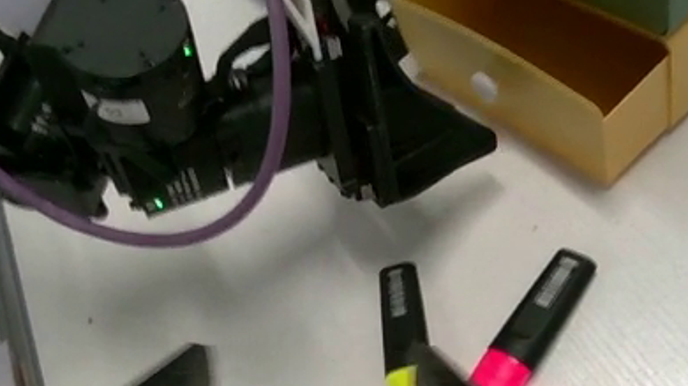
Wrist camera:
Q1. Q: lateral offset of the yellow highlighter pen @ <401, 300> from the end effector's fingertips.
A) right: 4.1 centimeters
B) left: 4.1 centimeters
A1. A

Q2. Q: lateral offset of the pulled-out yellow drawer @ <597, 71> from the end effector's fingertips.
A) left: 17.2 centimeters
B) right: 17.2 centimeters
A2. B

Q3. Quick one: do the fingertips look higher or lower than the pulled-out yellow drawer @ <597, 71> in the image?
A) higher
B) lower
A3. B

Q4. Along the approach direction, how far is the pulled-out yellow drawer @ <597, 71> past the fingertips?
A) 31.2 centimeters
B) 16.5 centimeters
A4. A

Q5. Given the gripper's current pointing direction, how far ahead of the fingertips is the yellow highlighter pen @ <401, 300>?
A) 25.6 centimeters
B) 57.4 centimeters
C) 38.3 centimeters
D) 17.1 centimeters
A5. D

